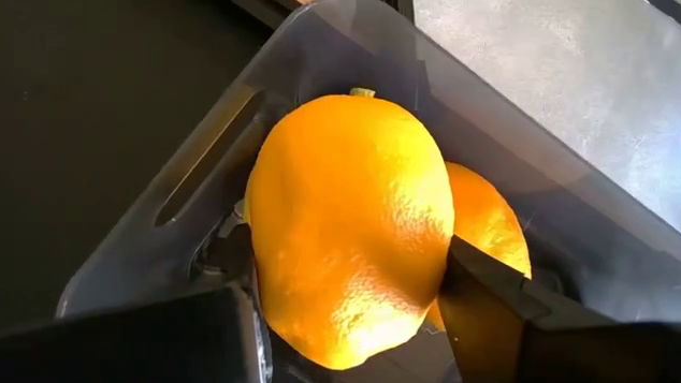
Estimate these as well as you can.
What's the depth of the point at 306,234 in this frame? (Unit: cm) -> 8.2
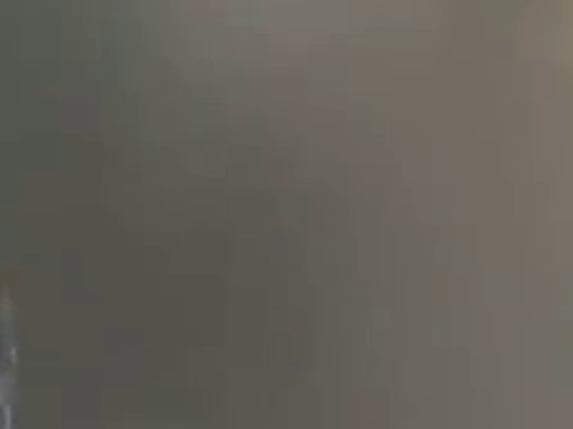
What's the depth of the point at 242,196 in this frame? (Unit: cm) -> 22.3
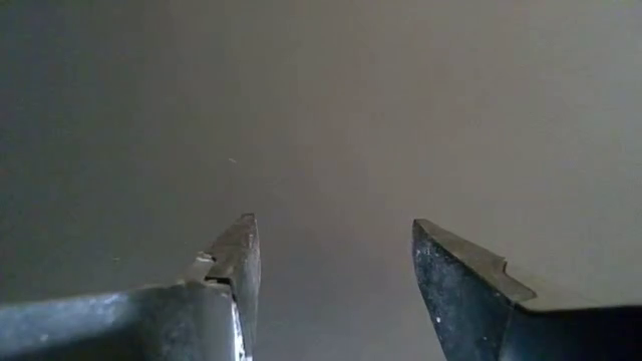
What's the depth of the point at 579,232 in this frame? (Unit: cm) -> 20.4
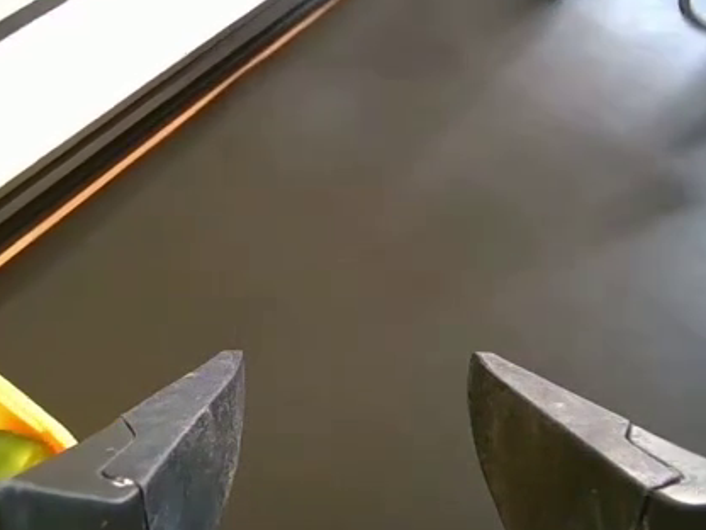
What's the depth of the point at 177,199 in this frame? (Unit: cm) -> 31.6
